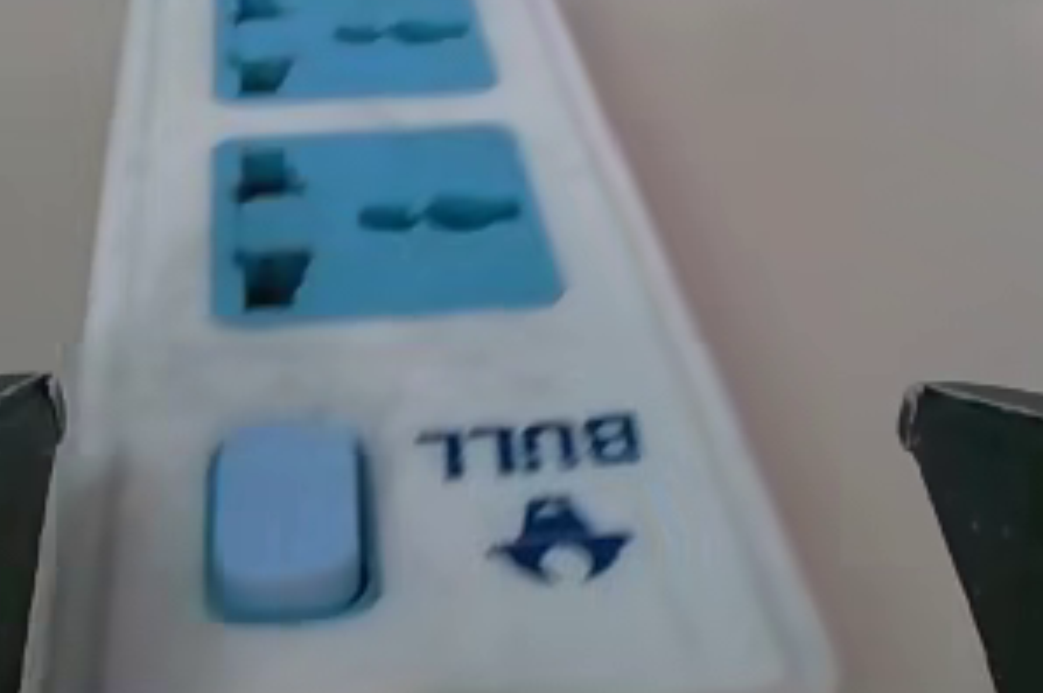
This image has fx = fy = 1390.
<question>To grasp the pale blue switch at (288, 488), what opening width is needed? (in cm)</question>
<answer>around 1.2 cm</answer>
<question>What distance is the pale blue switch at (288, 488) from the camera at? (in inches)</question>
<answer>around 4.2 in</answer>
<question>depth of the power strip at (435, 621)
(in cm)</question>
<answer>around 10.0 cm</answer>
